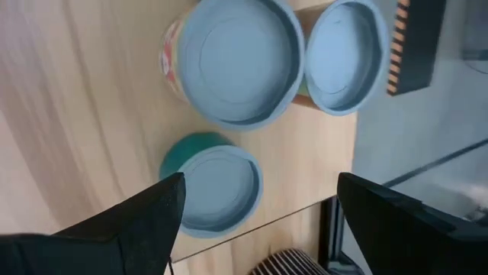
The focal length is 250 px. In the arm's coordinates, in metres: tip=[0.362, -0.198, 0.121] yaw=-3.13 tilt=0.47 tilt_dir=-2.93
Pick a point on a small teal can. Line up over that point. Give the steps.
Small teal can: pixel (219, 167)
Where the gripper would land: (223, 149)
Error right in the image ≈ -0.001 m
Error up in the image ≈ -0.014 m
Image right, in the arm's axes = (cos(yaw), sin(yaw)) = (cos(-3.13), sin(-3.13)) = (-1.000, -0.012)
Image up, in the arm's axes = (-sin(yaw), cos(yaw)) = (0.012, -1.000)
Move = error right * image right + error up * image up = -0.001 * (-1.000, -0.012) + (-0.014) * (0.012, -1.000) = (0.001, 0.014) m
Goal = tip + move = (0.362, -0.198) + (0.001, 0.014) = (0.363, -0.184) m
Distance to move = sqrt(0.001^2 + 0.014^2) = 0.014 m
Lined up before the move (within 0.02 m)? 0.014 < 0.02, so yes
